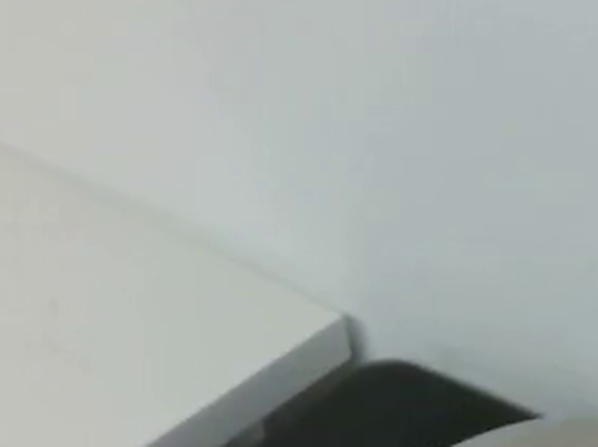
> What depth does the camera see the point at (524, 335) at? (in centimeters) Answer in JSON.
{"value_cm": 67}
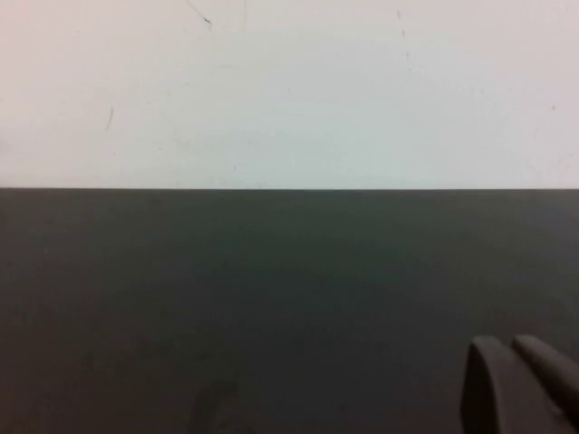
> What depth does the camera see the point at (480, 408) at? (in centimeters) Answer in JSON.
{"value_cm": 10}
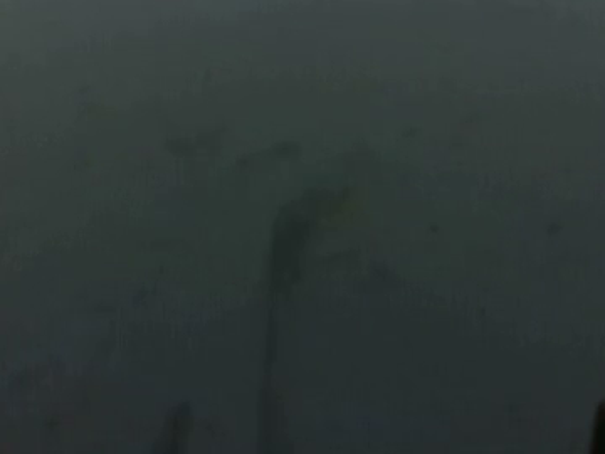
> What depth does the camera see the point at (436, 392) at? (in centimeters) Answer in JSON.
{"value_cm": 32}
